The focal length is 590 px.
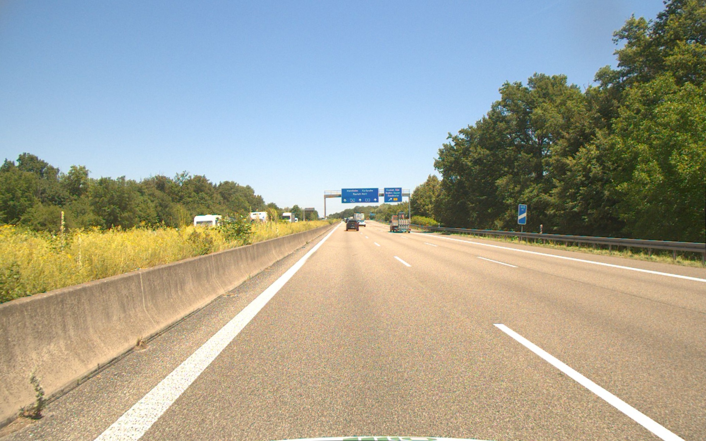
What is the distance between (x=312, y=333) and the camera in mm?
8057

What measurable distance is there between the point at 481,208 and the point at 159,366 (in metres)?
66.8

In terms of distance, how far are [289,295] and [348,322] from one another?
3.33m

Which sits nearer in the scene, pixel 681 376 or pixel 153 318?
pixel 681 376

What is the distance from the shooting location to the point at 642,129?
39.3 meters

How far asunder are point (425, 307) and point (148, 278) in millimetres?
4949

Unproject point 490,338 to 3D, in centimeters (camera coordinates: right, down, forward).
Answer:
(175, 154, 791)

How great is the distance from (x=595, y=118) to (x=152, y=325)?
174ft

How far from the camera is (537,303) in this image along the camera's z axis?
37.1ft

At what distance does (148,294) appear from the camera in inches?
316

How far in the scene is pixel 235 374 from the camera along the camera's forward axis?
5917 millimetres

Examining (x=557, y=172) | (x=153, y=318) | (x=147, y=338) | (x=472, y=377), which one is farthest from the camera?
(x=557, y=172)

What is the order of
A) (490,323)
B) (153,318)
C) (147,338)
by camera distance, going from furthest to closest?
1. (490,323)
2. (153,318)
3. (147,338)

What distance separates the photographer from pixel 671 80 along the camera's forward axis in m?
39.0

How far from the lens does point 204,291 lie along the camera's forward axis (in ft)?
35.7

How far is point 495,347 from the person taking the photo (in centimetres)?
738

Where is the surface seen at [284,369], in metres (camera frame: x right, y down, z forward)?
(-0.77, 1.51, 6.14)

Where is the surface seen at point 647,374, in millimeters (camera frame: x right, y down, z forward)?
(2938, 1529, 6033)

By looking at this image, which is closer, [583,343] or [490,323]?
[583,343]

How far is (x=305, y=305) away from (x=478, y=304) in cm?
324

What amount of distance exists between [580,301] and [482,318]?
3.18 m

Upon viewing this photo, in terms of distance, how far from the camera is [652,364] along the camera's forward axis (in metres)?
6.55

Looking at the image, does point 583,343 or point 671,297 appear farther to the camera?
point 671,297
